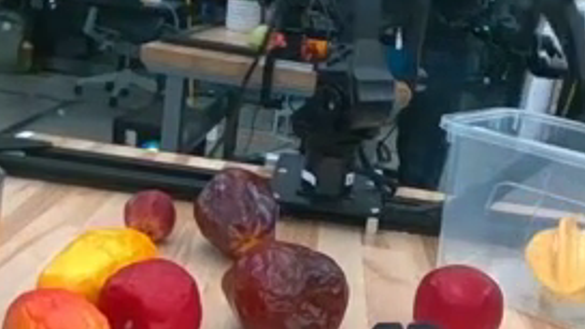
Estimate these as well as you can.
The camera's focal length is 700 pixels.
* **the spot at pixel 482,226 observed depth (centimetres):** 59.2
* **the spot at pixel 52,65 minus the spot at pixel 44,315 depth (centimetres):** 452.6
* **estimated depth of the spot at pixel 371,35 (centimetres):** 71.3
* **camera range to the spot at pixel 80,29 (centimetres):** 480.1
* **far object the spot at pixel 52,102 vs the spot at pixel 366,117:** spot at pixel 52,102
* **the spot at pixel 52,65–the spot at pixel 52,102 distance (centimetres):** 52.2
